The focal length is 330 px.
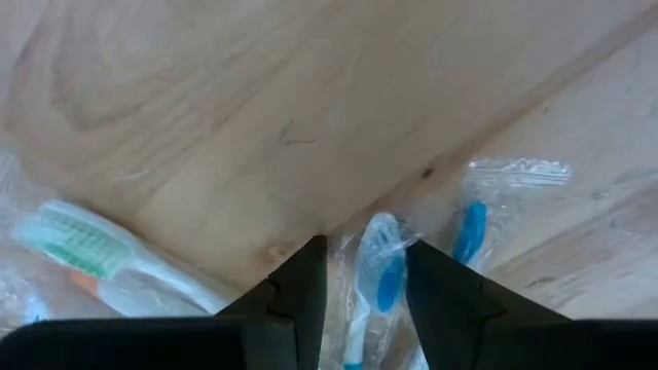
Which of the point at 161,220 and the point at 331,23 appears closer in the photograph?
the point at 331,23

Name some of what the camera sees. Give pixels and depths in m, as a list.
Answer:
- wrapped blue brush [382,271]: 0.107 m

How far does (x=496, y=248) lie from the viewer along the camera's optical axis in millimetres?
112

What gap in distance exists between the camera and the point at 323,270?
0.087 meters

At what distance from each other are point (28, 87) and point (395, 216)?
11.1cm

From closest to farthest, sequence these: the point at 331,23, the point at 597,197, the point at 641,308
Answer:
the point at 331,23 → the point at 597,197 → the point at 641,308

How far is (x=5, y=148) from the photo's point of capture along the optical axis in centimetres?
10.0

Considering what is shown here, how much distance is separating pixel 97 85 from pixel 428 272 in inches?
3.98

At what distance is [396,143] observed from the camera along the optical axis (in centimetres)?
9.5

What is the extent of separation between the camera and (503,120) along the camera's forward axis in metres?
0.090

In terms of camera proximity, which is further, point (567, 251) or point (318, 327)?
point (567, 251)

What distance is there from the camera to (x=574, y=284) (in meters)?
0.118

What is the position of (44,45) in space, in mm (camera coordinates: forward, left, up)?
(85, 74, 37)

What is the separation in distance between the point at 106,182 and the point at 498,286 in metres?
0.115

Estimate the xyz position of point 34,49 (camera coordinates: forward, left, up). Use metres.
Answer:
(0.086, 0.078, 0.036)

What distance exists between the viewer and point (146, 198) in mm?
107

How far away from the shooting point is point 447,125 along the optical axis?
0.092m

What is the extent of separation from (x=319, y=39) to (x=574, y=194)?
3.47 inches
